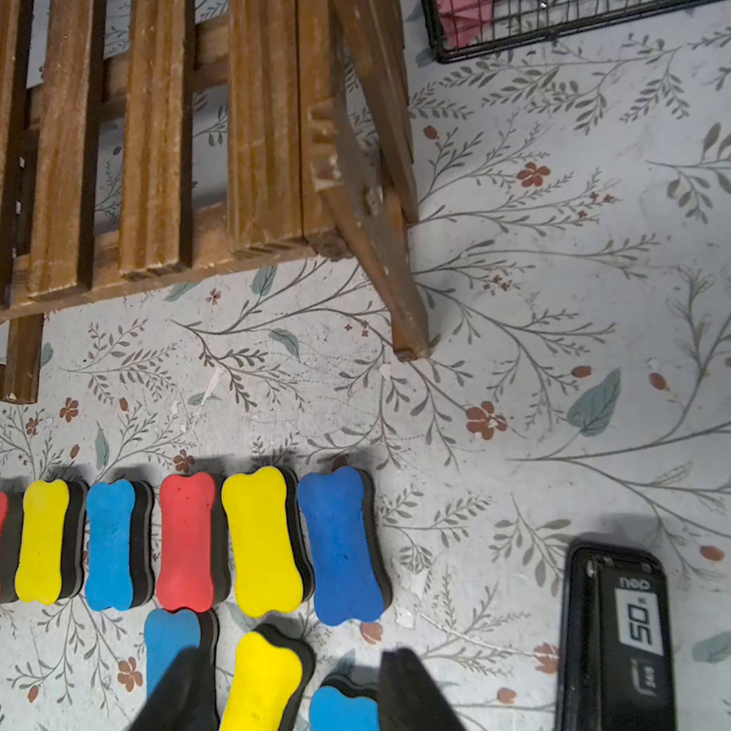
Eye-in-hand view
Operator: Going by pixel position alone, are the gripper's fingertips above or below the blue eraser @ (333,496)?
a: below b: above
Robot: a
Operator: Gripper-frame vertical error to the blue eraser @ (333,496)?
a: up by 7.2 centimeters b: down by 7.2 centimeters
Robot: b
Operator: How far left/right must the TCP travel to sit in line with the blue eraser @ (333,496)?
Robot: right by 1.6 centimeters
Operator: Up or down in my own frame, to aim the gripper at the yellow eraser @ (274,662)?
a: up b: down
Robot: b
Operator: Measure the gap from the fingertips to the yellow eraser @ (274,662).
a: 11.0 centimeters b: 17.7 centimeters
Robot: b
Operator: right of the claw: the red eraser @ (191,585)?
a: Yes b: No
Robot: b
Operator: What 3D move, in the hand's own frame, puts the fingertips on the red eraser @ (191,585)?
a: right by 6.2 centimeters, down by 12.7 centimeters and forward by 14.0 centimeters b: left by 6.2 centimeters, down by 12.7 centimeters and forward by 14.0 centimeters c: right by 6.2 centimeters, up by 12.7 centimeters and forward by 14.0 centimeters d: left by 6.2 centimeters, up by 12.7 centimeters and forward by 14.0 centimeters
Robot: b
